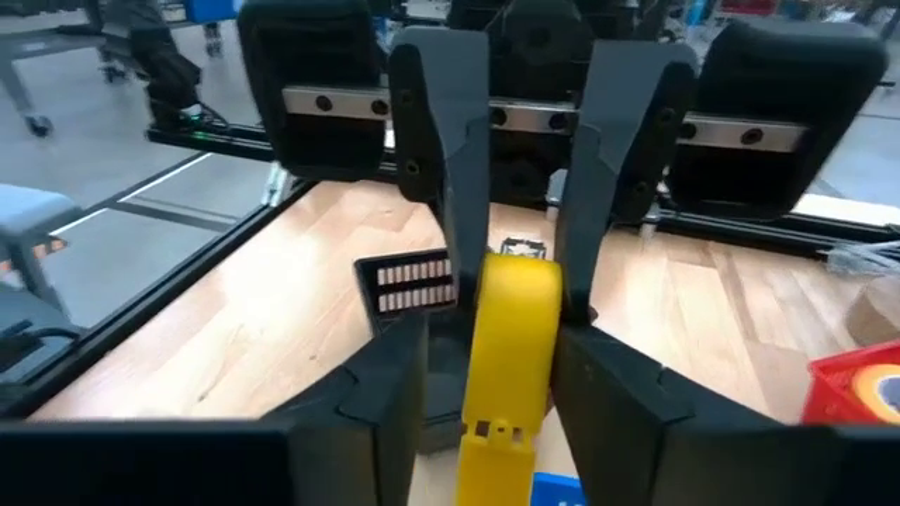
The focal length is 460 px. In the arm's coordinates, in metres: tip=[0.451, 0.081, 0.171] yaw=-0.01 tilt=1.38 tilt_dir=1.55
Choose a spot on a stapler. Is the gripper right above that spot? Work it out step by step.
Stapler: pixel (509, 345)
Going straight down, the gripper lands at: (492, 330)
Offset right in the picture ~ 0.002 m
Offset up in the picture ~ -0.011 m
Picture right, in the arm's axes = (cos(yaw), sin(yaw)) = (cos(-0.01), sin(-0.01)) = (1.000, -0.010)
Picture up, in the arm's axes = (-sin(yaw), cos(yaw)) = (0.010, 1.000)
Move = offset right * picture right + offset up * picture up = 0.002 * (1.000, -0.010) + (-0.011) * (0.010, 1.000) = (0.002, -0.011) m
New position = tip + move = (0.451, 0.081) + (0.002, -0.011) = (0.453, 0.070) m
Length of the move = sqrt(0.002**2 + (-0.011)**2) = 0.011 m
Lined up (within 0.02 m)? 0.011 < 0.02, so yes
